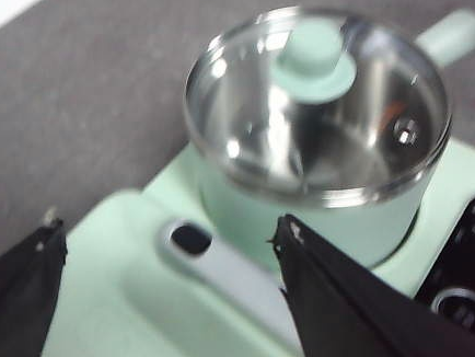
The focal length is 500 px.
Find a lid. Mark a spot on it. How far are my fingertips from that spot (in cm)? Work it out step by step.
Where the fingertips would meet: pixel (176, 232), depth ≈ 12.3 cm
Lid: pixel (293, 91), depth ≈ 28.9 cm
Ahead = object depth − fingertip depth = 28.9 − 12.3 = 16.6 cm
Right of the fingertips ≈ 7.0 cm
Down from the fingertips ≈ -4.2 cm
Total distance = √(ahead² + right² + down²) = √(16.6² + 7.0² + (-4.2)²) = 18.5 cm
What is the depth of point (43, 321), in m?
0.106
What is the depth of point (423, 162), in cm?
26.4
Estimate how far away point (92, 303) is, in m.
0.297
